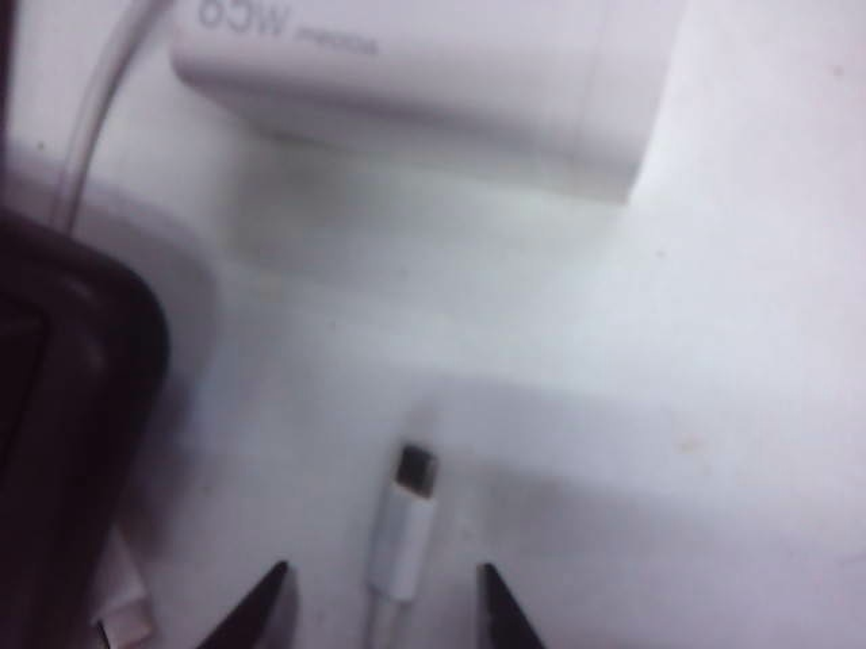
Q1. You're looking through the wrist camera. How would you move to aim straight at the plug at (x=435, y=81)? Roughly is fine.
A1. It needs 1 centimetre right and 7 centimetres up.

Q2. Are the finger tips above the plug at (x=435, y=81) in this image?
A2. No.

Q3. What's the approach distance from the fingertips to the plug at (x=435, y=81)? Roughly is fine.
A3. 2 centimetres forward.

